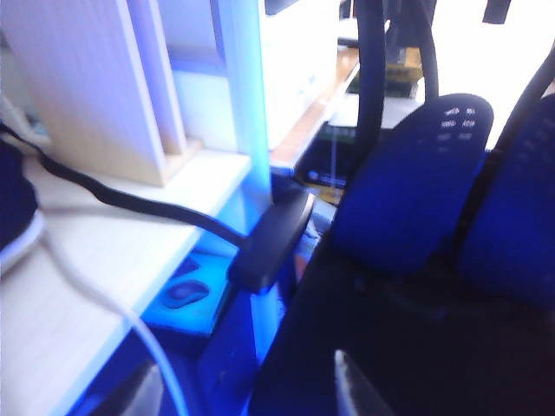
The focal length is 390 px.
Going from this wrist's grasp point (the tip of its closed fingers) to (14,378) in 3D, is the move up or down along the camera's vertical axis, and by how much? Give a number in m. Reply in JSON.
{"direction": "down", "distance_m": 0.122}

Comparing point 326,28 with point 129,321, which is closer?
point 129,321

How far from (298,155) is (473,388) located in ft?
1.612

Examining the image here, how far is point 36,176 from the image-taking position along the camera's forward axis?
2.046 feet

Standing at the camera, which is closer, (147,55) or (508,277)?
(147,55)

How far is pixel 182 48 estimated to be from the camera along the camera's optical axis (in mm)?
589

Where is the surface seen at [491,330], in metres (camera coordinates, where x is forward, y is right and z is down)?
(0.715, 0.373, 0.220)

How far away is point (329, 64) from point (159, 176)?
58.5 centimetres

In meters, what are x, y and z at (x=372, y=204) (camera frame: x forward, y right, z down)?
(0.734, 0.163, -0.008)

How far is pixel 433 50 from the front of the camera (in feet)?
2.382

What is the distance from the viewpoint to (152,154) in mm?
564

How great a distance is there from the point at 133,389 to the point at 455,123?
66.9cm

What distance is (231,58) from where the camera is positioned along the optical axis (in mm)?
570

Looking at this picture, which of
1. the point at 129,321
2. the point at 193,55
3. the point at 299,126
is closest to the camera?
the point at 129,321

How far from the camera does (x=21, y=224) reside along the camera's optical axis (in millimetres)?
424

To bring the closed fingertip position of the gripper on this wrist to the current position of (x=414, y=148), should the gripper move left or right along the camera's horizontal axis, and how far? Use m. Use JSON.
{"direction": "right", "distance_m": 0.230}

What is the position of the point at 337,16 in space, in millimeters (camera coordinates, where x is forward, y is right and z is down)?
(962, 129, -470)

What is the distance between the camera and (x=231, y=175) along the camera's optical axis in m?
0.626

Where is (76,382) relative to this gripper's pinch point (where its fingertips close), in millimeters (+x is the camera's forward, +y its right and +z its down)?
(280, -188, 127)

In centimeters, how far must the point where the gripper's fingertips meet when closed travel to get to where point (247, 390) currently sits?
107.1

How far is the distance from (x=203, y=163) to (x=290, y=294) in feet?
1.083

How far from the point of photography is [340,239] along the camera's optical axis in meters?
0.802

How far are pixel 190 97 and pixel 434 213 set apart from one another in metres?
0.469

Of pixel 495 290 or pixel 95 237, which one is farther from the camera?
pixel 495 290

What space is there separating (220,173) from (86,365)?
1.093 feet

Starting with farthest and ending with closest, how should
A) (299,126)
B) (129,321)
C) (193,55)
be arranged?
(299,126)
(193,55)
(129,321)

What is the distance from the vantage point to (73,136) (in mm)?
599
